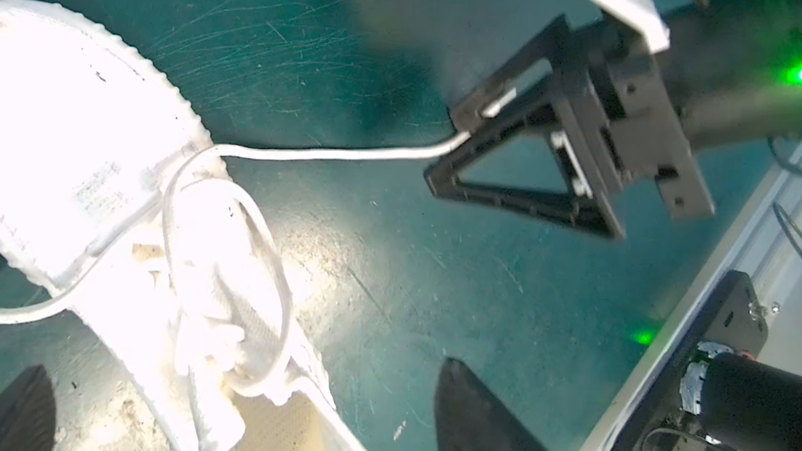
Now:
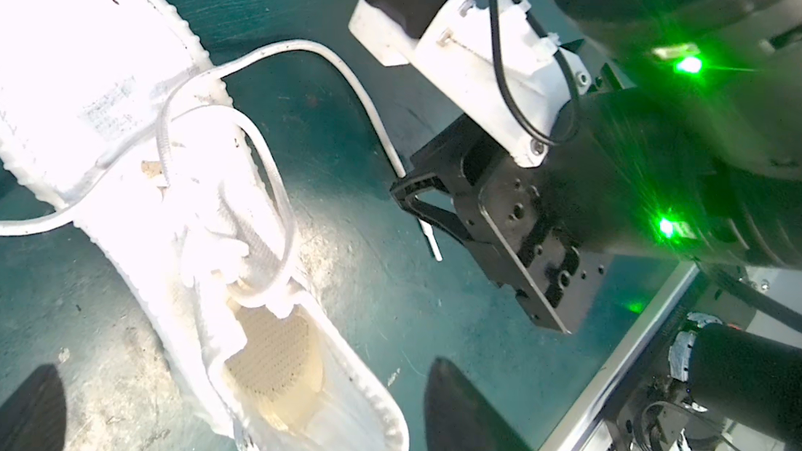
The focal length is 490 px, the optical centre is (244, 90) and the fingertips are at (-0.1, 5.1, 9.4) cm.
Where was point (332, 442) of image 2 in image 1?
out of view
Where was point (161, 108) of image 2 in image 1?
[156, 191]
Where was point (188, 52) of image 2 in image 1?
[180, 122]
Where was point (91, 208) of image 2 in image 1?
[84, 295]
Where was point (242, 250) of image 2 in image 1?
[237, 335]
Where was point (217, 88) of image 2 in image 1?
[214, 164]
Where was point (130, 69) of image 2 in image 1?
[120, 146]
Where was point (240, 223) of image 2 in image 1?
[236, 303]
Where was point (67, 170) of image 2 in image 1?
[57, 258]
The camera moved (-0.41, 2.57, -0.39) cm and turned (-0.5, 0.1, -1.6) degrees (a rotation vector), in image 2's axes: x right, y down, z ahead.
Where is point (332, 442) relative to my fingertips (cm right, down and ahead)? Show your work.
In image 1: out of view, so can't triangulate
Depth: about 17.6 cm
Right of the camera: about 3.2 cm
Down from the camera: about 11.8 cm
Offset = (right, down, depth) - fingertips = (3.2, 11.8, 17.6) - (-0.1, 5.1, 9.4) = (3.3, 6.7, 8.2) cm
Would closing now pinch that exact spot? no
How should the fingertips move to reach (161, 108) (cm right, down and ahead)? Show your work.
In image 1: (156, 191)
Lens distortion: small, but non-square pixels can throw off triangulation
Depth: about 20.1 cm
Right of the camera = (x - centre x) * depth / focal length = (161 - 244) * 20.1 / 490 = -3.4 cm
Down from the camera = (y - centre y) * depth / focal length = (108 - 90) * 20.1 / 490 = 0.7 cm
Offset = (right, down, depth) - fingertips = (-3.4, 0.7, 20.1) - (-0.1, 5.1, 9.4) = (-3.3, -4.4, 10.7) cm
Would closing now pinch that exact spot? no
